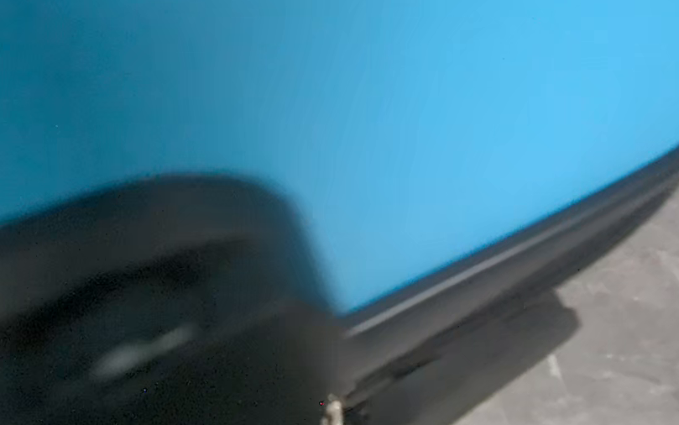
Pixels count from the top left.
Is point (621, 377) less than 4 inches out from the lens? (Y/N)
N
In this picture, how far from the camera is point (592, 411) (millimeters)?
198 millimeters
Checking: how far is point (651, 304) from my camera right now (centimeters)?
21.7 centimeters
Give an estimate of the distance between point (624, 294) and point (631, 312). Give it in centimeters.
0.6 centimeters
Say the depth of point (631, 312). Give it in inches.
8.5 inches
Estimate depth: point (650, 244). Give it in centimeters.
23.0 centimeters
